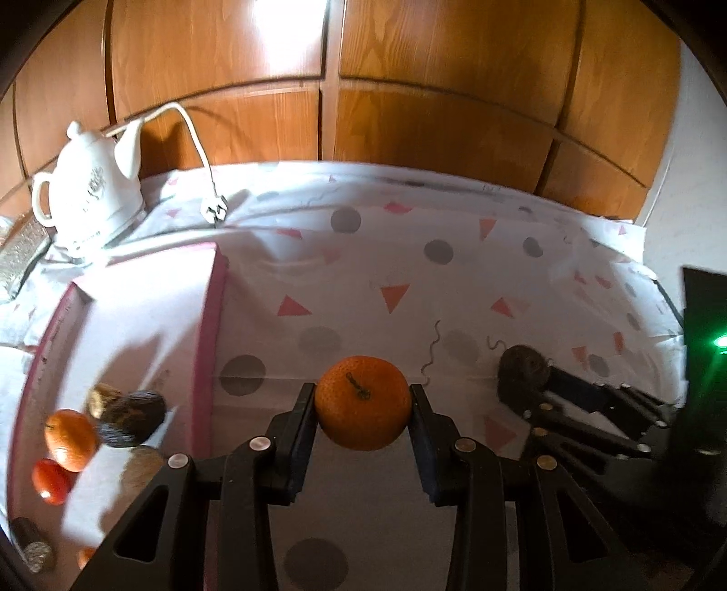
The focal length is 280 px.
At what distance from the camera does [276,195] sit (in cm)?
33.6

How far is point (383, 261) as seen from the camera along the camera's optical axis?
26.0 cm

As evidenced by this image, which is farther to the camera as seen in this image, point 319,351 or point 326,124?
point 326,124

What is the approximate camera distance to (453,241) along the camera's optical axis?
28.7 centimetres

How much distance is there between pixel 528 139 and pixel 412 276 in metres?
0.362

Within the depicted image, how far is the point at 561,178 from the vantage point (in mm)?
382

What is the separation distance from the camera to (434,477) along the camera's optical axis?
0.068 metres

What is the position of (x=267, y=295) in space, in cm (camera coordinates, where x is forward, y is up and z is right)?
(21.3, 1.7, -7.4)

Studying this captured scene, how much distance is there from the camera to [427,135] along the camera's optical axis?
34.9cm

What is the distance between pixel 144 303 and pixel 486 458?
0.869ft

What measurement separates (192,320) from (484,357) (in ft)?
0.736

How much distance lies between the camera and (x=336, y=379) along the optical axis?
0.102 meters

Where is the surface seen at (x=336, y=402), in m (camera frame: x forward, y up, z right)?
(0.097, -0.031, -0.009)

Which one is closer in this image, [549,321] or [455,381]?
[455,381]

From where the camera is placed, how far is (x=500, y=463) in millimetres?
70

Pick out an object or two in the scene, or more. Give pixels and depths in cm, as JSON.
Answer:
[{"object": "desk", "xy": [364, 282], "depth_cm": 23.8}, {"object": "mandarin", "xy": [362, 403], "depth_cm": 9.6}, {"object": "pink-rimmed tray", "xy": [211, 328], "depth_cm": 16.9}]

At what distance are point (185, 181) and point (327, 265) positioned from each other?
0.959 ft

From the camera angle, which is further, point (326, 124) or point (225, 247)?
point (326, 124)
